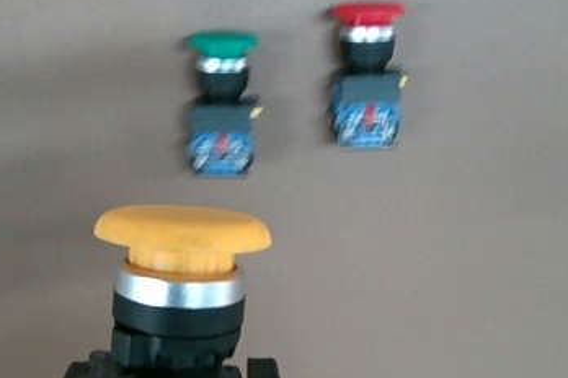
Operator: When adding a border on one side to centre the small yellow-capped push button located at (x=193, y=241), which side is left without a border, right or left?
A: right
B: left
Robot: A
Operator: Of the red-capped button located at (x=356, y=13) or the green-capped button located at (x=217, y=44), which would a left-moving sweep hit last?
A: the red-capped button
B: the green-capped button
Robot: B
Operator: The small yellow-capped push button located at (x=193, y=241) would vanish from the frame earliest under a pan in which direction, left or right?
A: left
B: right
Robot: B
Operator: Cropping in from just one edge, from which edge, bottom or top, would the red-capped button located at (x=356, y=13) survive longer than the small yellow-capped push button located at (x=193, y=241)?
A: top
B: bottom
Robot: B
